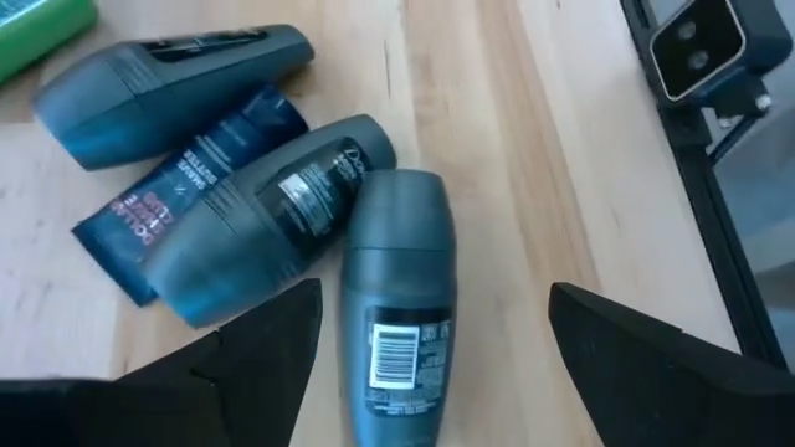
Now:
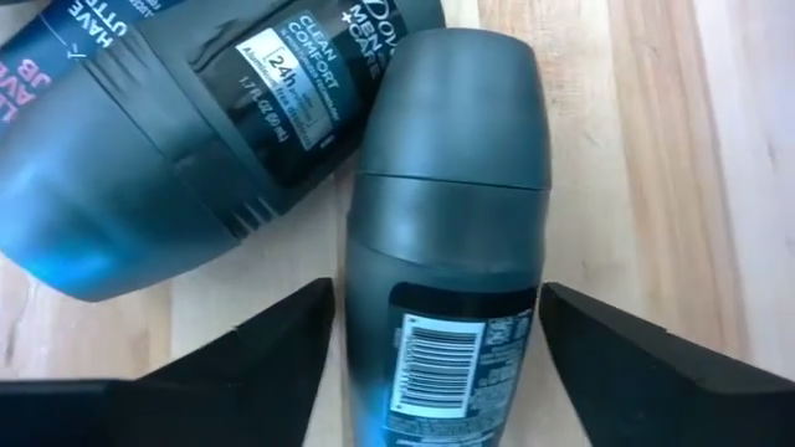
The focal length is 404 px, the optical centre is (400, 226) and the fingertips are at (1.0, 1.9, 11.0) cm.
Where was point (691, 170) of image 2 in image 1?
[563, 227]
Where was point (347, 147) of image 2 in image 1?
[338, 233]
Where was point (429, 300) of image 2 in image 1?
[386, 315]
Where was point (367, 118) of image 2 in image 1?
[348, 218]
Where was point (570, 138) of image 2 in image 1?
[481, 215]
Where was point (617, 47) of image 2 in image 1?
[509, 156]
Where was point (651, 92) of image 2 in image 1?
[533, 182]
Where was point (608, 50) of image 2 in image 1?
[503, 159]
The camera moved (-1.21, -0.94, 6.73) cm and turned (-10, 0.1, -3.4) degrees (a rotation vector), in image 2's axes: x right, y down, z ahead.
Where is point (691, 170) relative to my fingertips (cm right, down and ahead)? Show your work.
Match in image 1: (563, 227)
Lens distortion: small
Corrected for the turn = (563, 227) rotated by (10, -0.1, 3.4) degrees = (566, 166)
Parallax in x = 566 - 691 = -125 px
Pixels from centre = 566 - 400 = 166 px
Depth = (focal length · move right - pixels from centre · move ahead) / parallax = (404 · (-1.21) - 166 · 6.73) / (-125) = (-488.84 - 1117.18) / (-125) = -1606.02 / (-125) = 12.8 cm
Right of the camera = (x - centre x) · depth / focal length = (691 - 400) · 12.8 / 404 = 9.2 cm
Down from the camera = (y - centre y) · depth / focal length = (170 - 226) · 12.8 / 404 = -1.8 cm
Offset = (right, down, depth) - fingertips = (9.2, -1.8, 12.8) - (1.0, 1.9, 11.0) = (8.2, -3.7, 1.8) cm
Between the fingers? no
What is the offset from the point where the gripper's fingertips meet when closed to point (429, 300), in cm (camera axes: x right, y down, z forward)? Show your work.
Match in image 1: (386, 315)
Lens distortion: small
Corrected for the turn = (386, 315) rotated by (10, -0.1, 3.4) degrees = (383, 242)
Parallax in y = 242 - 300 = -58 px
Pixels from centre = 242 - 226 = 16 px
Depth = (focal length · move down - pixels from centre · move ahead) / parallax = (404 · (-0.94) - 16 · 6.73) / (-58) = (-379.76 - 107.68) / (-58) = -487.44 / (-58) = 8.4 cm
Right of the camera = (x - centre x) · depth / focal length = (429 - 400) · 8.4 / 404 = 0.6 cm
Down from the camera = (y - centre y) · depth / focal length = (300 - 226) · 8.4 / 404 = 1.5 cm
Offset = (right, down, depth) - fingertips = (0.6, 1.5, 8.4) - (1.0, 1.9, 11.0) = (-0.4, -0.4, -2.6) cm
Between the fingers? maybe
